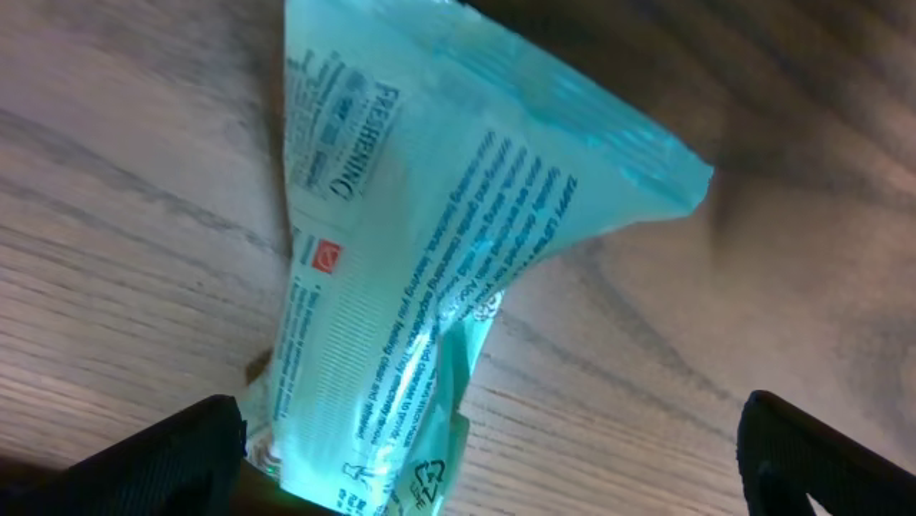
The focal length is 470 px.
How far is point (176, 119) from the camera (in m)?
0.103
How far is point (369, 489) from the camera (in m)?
0.088
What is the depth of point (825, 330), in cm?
13.4
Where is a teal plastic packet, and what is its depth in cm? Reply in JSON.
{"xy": [468, 159], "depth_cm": 6.9}
